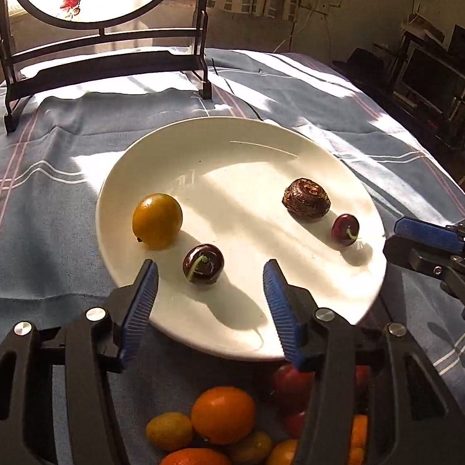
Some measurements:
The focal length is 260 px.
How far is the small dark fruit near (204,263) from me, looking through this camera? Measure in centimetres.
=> 16.3 centimetres
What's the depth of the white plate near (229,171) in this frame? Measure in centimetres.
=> 27.2 centimetres
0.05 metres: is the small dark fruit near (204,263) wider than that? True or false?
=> false
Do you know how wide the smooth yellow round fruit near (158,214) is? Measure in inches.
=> 1.4 inches
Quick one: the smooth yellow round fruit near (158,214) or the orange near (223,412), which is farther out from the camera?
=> the smooth yellow round fruit
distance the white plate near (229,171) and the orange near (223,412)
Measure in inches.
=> 8.8 inches
